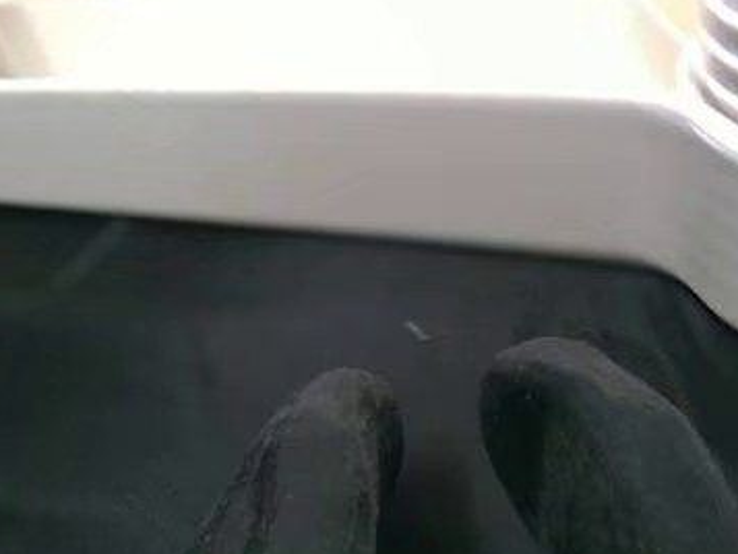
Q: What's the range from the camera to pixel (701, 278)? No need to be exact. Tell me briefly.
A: The camera sees pixel (701, 278) at a depth of 13 centimetres.
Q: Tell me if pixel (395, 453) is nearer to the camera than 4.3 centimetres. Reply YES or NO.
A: NO
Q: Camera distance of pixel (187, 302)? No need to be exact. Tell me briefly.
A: In camera coordinates, pixel (187, 302) has a depth of 15 centimetres.
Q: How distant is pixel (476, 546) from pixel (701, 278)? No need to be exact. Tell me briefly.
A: The Euclidean distance from pixel (701, 278) to pixel (476, 546) measures 7 centimetres.
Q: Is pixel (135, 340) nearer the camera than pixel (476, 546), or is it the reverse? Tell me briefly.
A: In the depth comparison of pixel (135, 340) and pixel (476, 546), the closer one is pixel (476, 546).
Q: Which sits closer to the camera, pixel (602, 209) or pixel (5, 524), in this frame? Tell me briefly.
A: Of pixel (602, 209) and pixel (5, 524), the lower depth value goes to pixel (5, 524).
